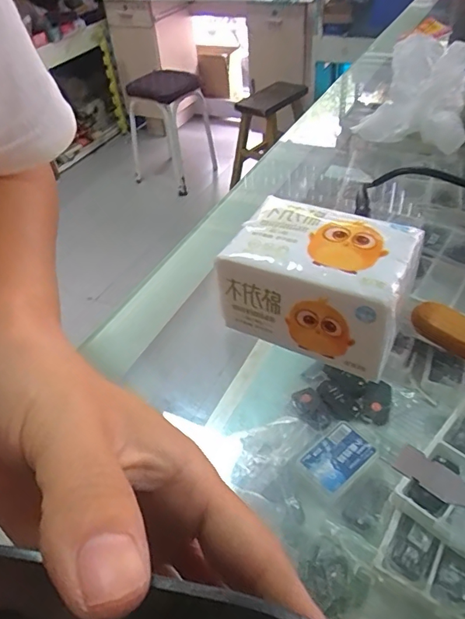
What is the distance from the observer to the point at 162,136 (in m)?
2.360

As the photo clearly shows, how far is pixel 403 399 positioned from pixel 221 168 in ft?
6.057

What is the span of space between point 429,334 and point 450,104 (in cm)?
33.7

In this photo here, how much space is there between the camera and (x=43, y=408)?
0.406 ft

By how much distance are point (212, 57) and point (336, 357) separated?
267.4 centimetres

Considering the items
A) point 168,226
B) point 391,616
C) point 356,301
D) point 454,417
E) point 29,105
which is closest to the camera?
point 29,105

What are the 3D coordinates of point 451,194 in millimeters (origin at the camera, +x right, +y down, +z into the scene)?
(347, -182, 732)

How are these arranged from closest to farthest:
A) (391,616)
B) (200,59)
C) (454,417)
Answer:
(391,616) < (454,417) < (200,59)

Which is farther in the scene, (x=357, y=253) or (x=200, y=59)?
(x=200, y=59)

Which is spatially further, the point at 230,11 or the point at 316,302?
the point at 230,11

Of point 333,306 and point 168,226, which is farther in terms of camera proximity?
point 168,226

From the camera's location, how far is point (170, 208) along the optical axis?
2.260 m

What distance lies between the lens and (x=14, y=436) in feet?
0.401

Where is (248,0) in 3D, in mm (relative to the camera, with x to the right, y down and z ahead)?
(65, -1273, 1868)

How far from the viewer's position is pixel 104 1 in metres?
2.134

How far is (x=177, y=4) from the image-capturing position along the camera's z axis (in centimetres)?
204.9

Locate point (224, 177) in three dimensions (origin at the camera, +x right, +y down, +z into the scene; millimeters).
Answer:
(-40, -653, 2264)

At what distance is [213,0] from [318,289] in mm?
2151

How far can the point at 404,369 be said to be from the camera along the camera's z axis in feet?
2.151

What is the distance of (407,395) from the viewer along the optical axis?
65.3 centimetres

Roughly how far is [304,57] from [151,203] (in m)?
0.989

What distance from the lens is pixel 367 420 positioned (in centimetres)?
62.0

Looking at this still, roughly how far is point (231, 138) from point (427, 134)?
1856 millimetres
